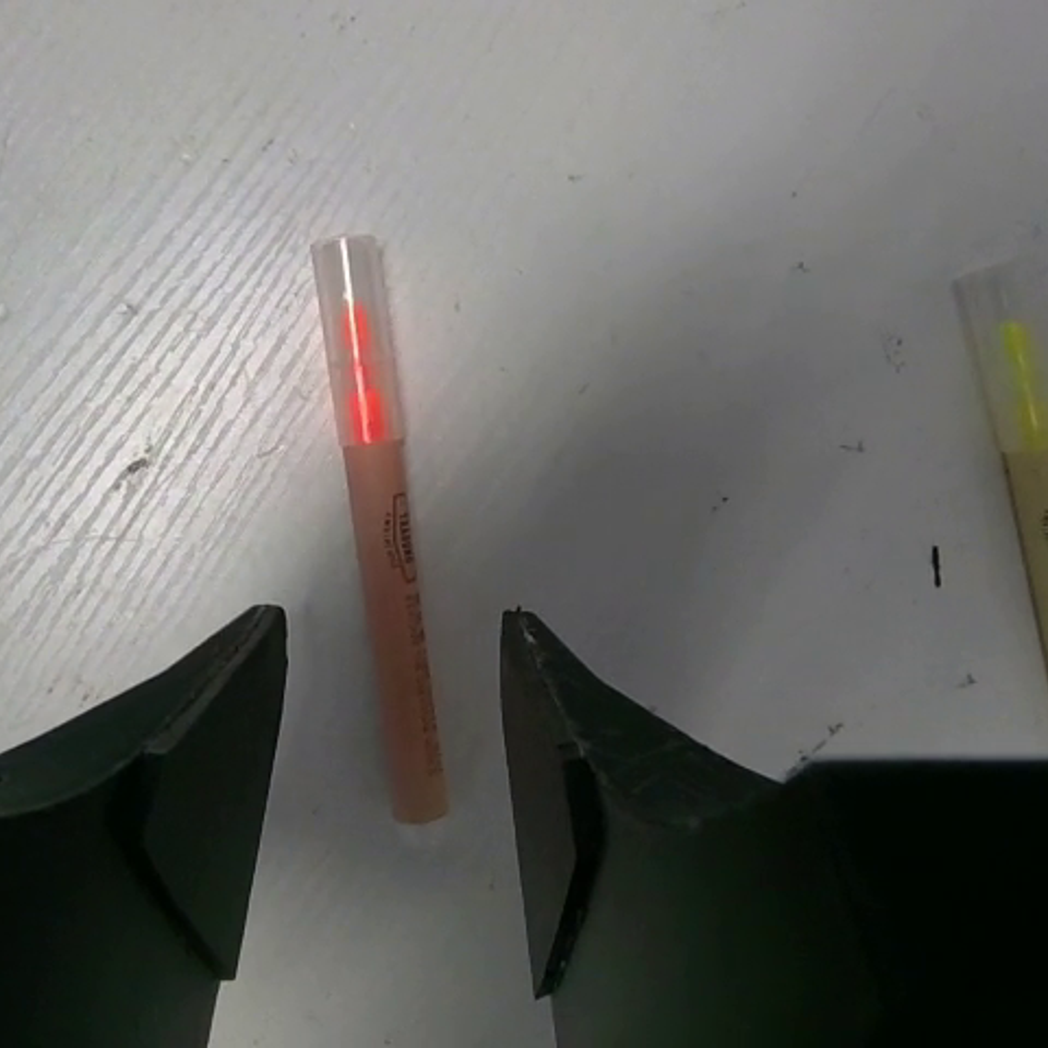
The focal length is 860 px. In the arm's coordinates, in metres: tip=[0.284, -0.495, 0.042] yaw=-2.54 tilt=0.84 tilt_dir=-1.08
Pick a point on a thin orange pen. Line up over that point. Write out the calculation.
Thin orange pen: pixel (356, 326)
Spot straight below the gripper: (382, 614)
Gap right in the picture: about -0.005 m
Gap up in the picture: about 0.055 m
Picture right, in the arm's axes = (cos(yaw), sin(yaw)) = (cos(-2.54), sin(-2.54)) = (-0.824, -0.566)
Picture up, in the arm's axes = (-sin(yaw), cos(yaw)) = (0.566, -0.824)
Move = gap right * picture right + gap up * picture up = -0.005 * (-0.824, -0.566) + 0.055 * (0.566, -0.824) = (0.035, -0.042) m
Target = tip + move = (0.284, -0.495) + (0.035, -0.042) = (0.319, -0.537) m
Distance to move = sqrt(0.035^2 + (-0.042)^2) = 0.055 m
Lined up before moving (within 0.02 m)? 0.055 >= 0.02, so no
